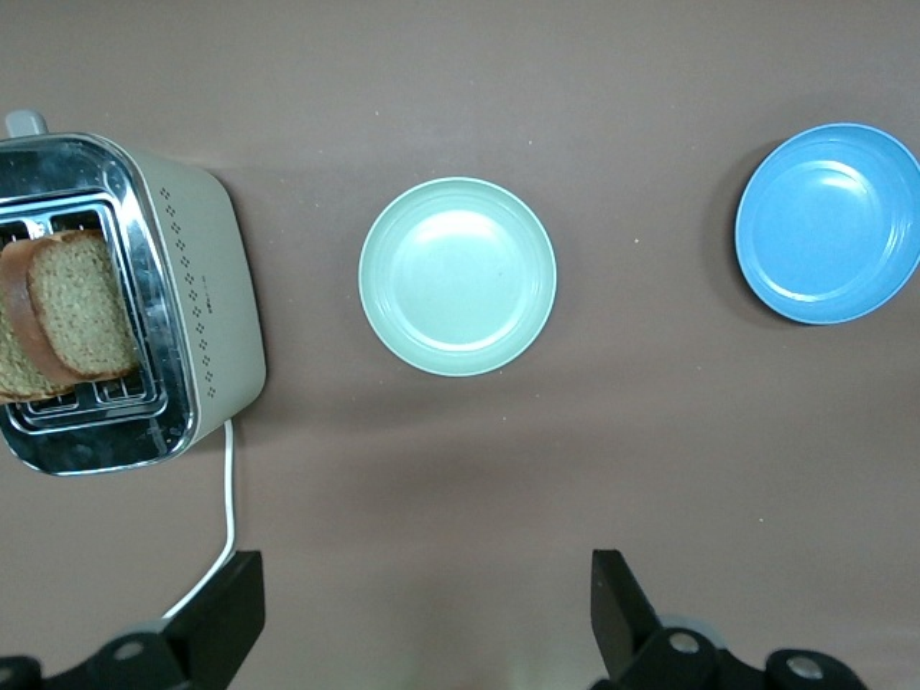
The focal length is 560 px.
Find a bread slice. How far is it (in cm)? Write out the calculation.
Location: (65, 305)
Opposite edges: (45, 236), (85, 380)
Apparent size = sqrt((85 - 45)^2 + (380 - 236)^2) = 149 px
Physical size: about 10.0 cm
Depth = focal length * physical size / apparent size = 560 * 10.0 / 149 = 37.6 cm
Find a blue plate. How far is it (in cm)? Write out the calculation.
Location: (825, 230)
Opposite edges: (828, 125), (828, 322)
Apparent size = 322 - 125 = 197 px
Physical size: about 19.6 cm
Depth = focal length * physical size / apparent size = 560 * 19.6 / 197 = 55.7 cm
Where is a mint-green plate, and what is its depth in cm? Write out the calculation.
Location: (457, 262)
Opposite edges: (457, 178), (457, 375)
Apparent size = 375 - 178 = 197 px
Physical size: about 19.8 cm
Depth = focal length * physical size / apparent size = 560 * 19.8 / 197 = 56.3 cm
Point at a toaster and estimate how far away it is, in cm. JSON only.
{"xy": [164, 216], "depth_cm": 41.7}
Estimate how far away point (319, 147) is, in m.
0.559
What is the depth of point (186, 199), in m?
0.457
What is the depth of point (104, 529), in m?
0.627
